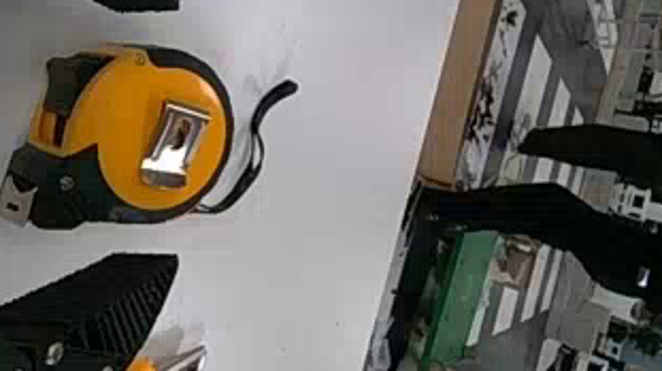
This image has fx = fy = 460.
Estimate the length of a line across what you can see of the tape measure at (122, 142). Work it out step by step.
Physical size ≈ 11.1 cm
Edge pixels: (33, 118), (255, 179)
Size in pixels = √((255 - 33)² + (179 - 118)²) = 230 px
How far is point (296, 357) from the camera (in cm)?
35.7
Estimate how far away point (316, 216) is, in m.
0.343
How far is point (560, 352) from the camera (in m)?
6.770
